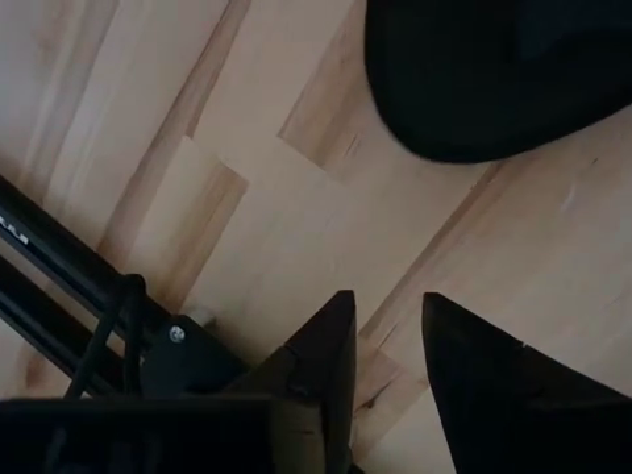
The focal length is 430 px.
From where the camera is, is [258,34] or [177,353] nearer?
[258,34]

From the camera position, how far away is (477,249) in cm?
19.3

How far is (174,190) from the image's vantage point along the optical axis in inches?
9.69

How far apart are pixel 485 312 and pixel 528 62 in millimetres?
112

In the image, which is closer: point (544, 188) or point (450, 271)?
point (544, 188)

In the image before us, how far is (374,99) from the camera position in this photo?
0.20m

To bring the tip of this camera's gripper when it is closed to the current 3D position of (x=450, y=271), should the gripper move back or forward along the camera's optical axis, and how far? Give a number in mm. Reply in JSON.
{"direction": "forward", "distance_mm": 92}

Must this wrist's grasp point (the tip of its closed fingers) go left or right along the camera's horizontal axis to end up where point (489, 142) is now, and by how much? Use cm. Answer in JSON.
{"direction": "right", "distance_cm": 5.7}

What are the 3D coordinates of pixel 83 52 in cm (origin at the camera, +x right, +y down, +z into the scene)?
(-12.9, -10.3, 24.8)

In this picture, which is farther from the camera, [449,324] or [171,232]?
[171,232]

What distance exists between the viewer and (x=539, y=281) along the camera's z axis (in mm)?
186

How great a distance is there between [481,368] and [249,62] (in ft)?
0.63

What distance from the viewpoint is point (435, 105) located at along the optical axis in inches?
7.26

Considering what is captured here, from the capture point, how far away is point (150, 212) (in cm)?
25.6

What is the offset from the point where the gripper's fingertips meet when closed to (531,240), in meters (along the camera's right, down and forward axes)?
(0.078, -0.019, 0.075)

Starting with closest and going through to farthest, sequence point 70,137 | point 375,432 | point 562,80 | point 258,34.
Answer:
point 562,80 < point 258,34 < point 375,432 < point 70,137

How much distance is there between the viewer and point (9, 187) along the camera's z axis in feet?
0.94

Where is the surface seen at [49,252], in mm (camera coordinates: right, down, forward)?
(-158, 9, 265)

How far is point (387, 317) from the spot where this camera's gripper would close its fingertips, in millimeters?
112

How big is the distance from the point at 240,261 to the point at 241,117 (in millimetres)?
77

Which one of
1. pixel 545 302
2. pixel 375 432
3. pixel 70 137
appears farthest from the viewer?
pixel 70 137

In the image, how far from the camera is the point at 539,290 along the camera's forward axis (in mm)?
187

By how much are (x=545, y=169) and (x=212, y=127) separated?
16.4 cm

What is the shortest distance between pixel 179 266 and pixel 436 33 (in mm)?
185

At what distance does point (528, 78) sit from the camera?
16.7 cm

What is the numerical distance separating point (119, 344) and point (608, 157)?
280mm

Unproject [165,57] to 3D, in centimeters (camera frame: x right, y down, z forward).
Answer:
(-7.9, -9.4, 23.0)
